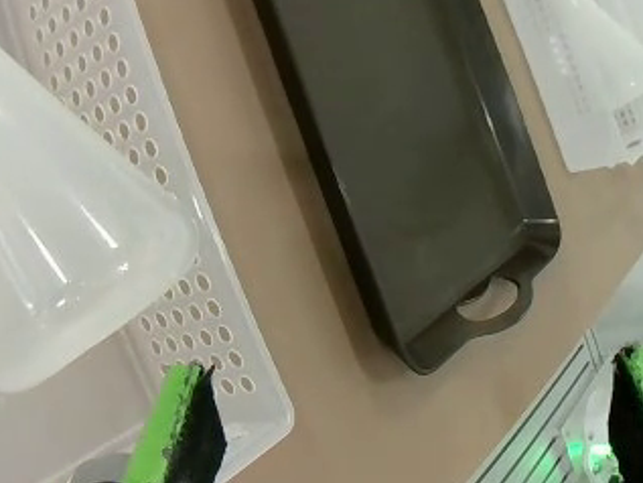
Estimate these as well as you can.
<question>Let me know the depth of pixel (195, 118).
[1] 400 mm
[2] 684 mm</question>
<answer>[1]</answer>
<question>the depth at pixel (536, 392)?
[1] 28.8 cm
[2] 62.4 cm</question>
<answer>[2]</answer>
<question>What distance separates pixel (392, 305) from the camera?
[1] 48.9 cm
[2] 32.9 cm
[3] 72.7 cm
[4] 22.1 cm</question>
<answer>[1]</answer>
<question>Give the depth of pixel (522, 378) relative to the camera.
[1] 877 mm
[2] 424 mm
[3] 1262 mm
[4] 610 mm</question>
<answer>[4]</answer>
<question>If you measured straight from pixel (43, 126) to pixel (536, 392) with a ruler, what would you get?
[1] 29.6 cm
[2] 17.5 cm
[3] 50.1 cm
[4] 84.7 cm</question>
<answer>[3]</answer>
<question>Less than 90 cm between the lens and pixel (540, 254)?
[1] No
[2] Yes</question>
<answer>[2]</answer>
